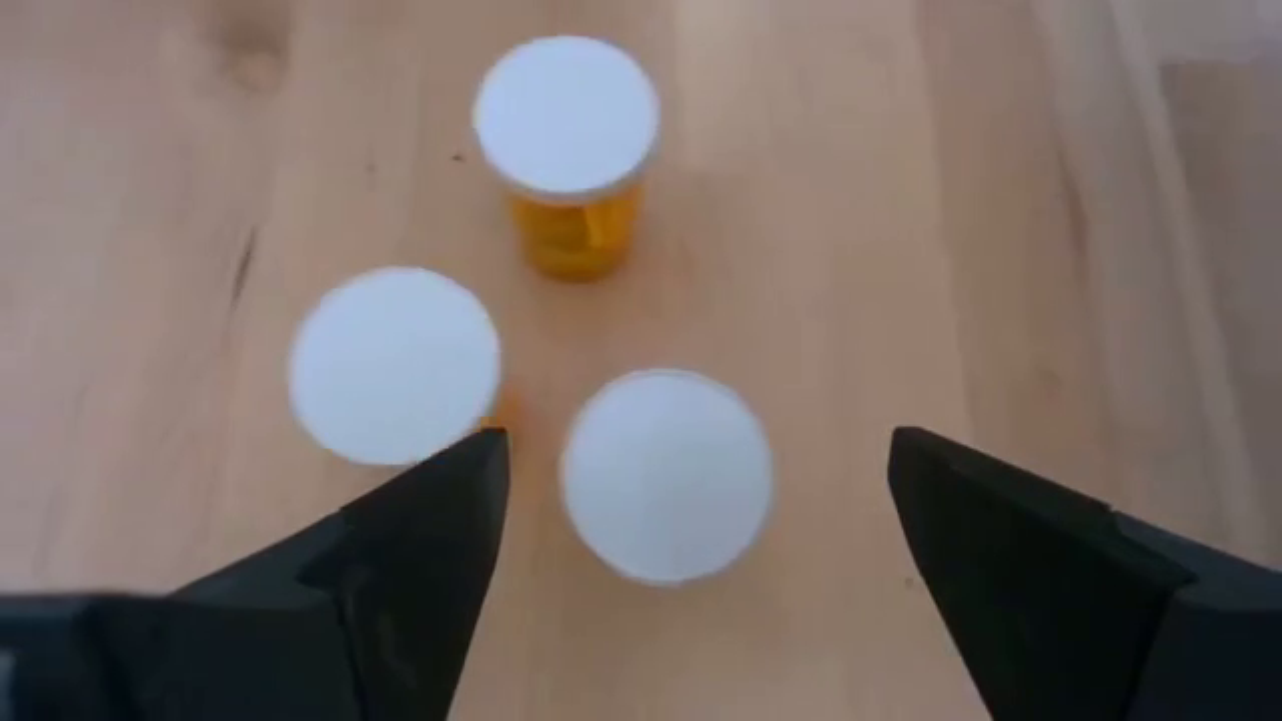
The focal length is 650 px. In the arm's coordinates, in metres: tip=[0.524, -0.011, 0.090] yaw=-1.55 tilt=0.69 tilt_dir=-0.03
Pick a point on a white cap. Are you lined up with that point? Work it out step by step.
White cap: pixel (666, 457)
Spot straight below the gripper: (686, 494)
Gap right in the image ≈ -0.004 m
Gap up in the image ≈ 0.008 m
Image right, in the arm's axes = (cos(yaw), sin(yaw)) = (cos(-1.55), sin(-1.55)) = (0.021, -1.000)
Image up, in the arm's axes = (-sin(yaw), cos(yaw)) = (1.000, 0.021)
Move = gap right × image right + gap up × image up = -0.004 × (0.021, -1.000) + 0.008 × (1.000, 0.021) = (0.008, 0.004) m
Goal = tip + move = (0.524, -0.011) + (0.008, 0.004) = (0.532, -0.007) m
Length of the move = √(0.008² + 0.004²) = 0.009 m
Lined up (within 0.02 m)? 0.009 < 0.02, so yes
